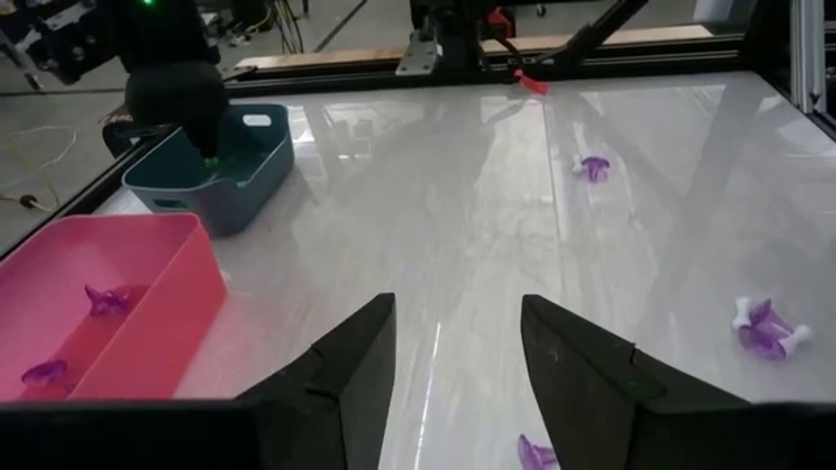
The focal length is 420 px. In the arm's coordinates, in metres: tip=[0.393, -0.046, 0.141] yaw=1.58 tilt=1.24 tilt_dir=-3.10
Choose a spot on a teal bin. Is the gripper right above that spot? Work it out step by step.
Teal bin: pixel (225, 191)
Where the gripper would land: below the picture
Error right in the picture ≈ -0.181 m
Error up in the picture ≈ 0.219 m
Picture right, in the arm's axes = (cos(yaw), sin(yaw)) = (cos(1.58), sin(1.58)) = (-0.009, 1.000)
Picture up, in the arm's axes = (-sin(yaw), cos(yaw)) = (-1.000, -0.009)
Move = error right × picture right + error up × picture up = -0.181 × (-0.009, 1.000) + 0.219 × (-1.000, -0.009) = (-0.217, -0.183) m
New position = tip + move = (0.393, -0.046) + (-0.217, -0.183) = (0.176, -0.229) m
Distance to move = √((-0.217)² + (-0.183)²) = 0.284 m
Lined up (within 0.02 m)? 0.284 ≥ 0.02, so no
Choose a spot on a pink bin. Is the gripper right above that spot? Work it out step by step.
Pink bin: pixel (140, 256)
Where the gripper would land: below the picture
Error right in the picture ≈ -0.236 m
Error up in the picture ≈ 0.166 m
Picture right, in the arm's axes = (cos(yaw), sin(yaw)) = (cos(1.58), sin(1.58)) = (-0.009, 1.000)
Picture up, in the arm's axes = (-sin(yaw), cos(yaw)) = (-1.000, -0.009)
Move = error right × picture right + error up × picture up = -0.236 × (-0.009, 1.000) + 0.166 × (-1.000, -0.009) = (-0.164, -0.237) m
New position = tip + move = (0.393, -0.046) + (-0.164, -0.237) = (0.229, -0.283) m
Distance to move = √((-0.164)² + (-0.237)²) = 0.288 m
Lined up (within 0.02 m)? 0.288 ≥ 0.02, so no
